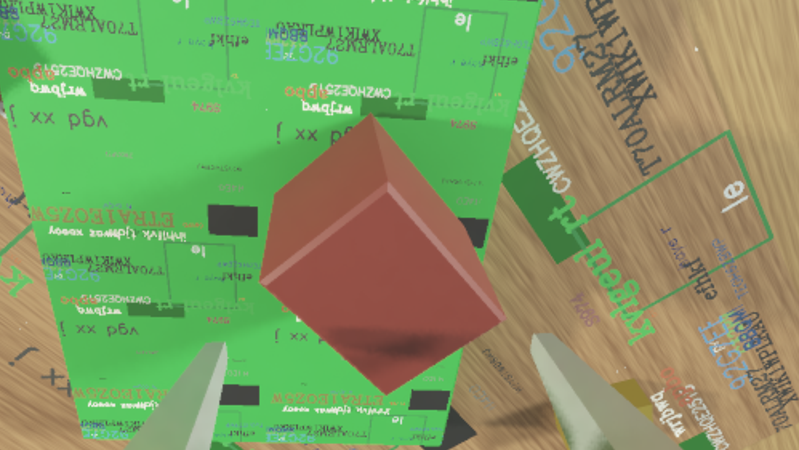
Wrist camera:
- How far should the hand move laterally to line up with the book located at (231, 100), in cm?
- Something like 4.4 cm to the left.
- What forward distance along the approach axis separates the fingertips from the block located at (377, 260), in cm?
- Approx. 1.1 cm.
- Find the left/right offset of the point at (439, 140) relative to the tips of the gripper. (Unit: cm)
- 2.5 cm to the right, approximately.
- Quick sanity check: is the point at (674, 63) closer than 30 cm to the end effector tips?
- Yes
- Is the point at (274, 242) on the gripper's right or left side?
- Left.
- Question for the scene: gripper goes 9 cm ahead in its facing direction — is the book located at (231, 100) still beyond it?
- No
